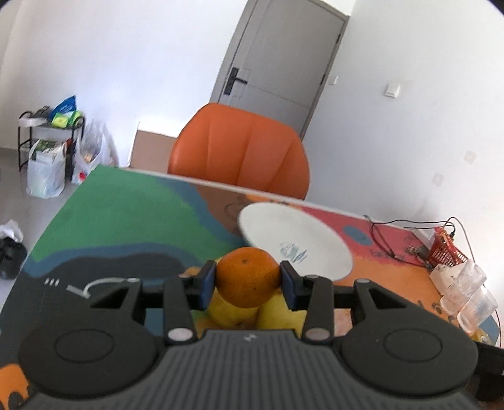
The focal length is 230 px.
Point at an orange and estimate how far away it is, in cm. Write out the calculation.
Pixel: (247, 275)
Edges: (248, 247), (248, 308)
Size in pixels = 308 - 247 = 61 px
Physical size ≈ 3.8 cm
Depth = focal length · physical size / size in pixels = 230 · 3.8 / 61 = 14.3 cm
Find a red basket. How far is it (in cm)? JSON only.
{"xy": [443, 252], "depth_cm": 54.5}
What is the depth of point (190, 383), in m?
0.041
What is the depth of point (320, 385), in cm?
4.0
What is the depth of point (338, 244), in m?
0.404
